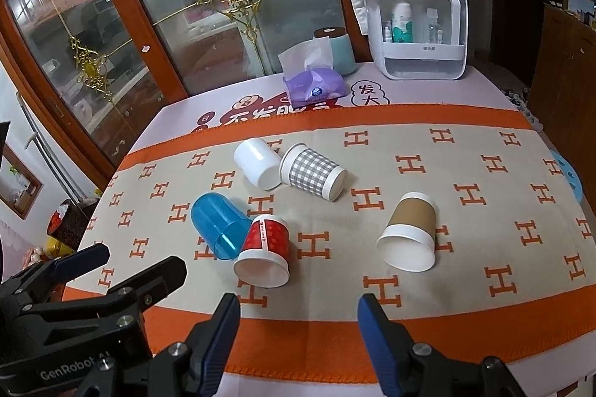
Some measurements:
sensor-to-red paper cup at [261, 263] distance	11.8 inches
the white cup at [259, 162] depth estimate	15.7 inches
true width of the white cup at [259, 162]	2.4 inches
nearer to lens (the brown paper cup at [404, 255] / the grey checked paper cup at [306, 169])	the brown paper cup
